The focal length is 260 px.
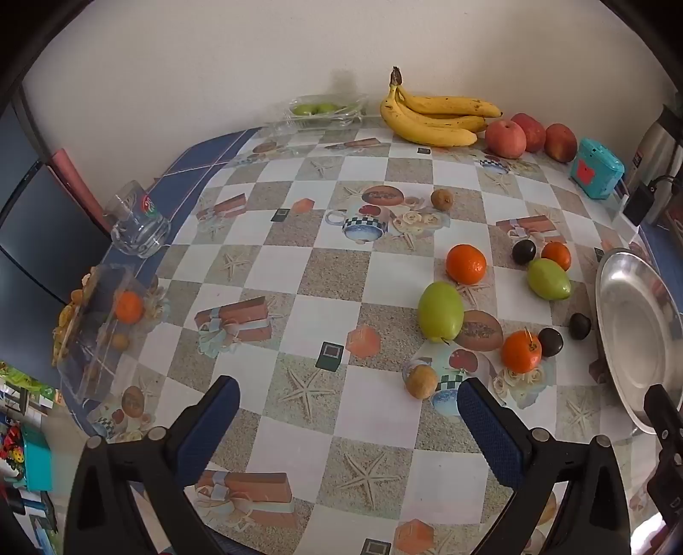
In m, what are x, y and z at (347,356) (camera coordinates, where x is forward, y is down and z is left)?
(0.223, 0.048, -0.001)

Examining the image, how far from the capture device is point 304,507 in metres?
0.162

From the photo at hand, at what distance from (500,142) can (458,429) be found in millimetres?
407

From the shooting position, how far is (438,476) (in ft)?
0.534

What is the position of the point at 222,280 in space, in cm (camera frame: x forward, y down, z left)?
(28.7, -2.4, 14.7)

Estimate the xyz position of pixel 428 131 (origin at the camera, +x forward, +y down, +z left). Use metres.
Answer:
(0.340, -0.270, -0.131)

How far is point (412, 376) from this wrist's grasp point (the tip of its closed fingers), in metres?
0.082

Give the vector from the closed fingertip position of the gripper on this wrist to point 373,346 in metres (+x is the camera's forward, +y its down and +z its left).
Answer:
(0.094, 0.005, -0.024)

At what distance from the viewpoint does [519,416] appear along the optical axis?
172 mm

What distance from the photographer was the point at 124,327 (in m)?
0.259

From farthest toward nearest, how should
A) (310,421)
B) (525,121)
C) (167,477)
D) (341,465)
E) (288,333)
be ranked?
(525,121), (288,333), (310,421), (341,465), (167,477)

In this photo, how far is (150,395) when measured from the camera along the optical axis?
227 mm

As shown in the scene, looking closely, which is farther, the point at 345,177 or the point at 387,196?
the point at 345,177

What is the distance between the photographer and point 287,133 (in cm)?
45.4

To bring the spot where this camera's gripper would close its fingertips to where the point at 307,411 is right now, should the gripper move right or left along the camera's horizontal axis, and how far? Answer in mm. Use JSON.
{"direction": "left", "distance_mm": 32}

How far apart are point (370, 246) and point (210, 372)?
21.5cm

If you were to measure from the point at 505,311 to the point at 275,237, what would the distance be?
270mm

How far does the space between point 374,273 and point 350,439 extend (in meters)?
0.159

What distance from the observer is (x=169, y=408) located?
218 mm

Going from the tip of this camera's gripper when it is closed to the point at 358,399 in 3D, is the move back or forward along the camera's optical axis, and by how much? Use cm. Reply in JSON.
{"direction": "forward", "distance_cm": 7.4}

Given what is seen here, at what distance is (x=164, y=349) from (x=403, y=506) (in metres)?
0.298

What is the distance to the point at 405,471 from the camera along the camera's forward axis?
0.556 feet

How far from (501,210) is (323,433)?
0.322 m

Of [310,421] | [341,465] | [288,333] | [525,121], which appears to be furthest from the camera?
[525,121]

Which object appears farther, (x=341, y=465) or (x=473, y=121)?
(x=473, y=121)

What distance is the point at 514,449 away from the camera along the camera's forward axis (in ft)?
0.181

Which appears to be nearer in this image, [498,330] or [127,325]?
[498,330]
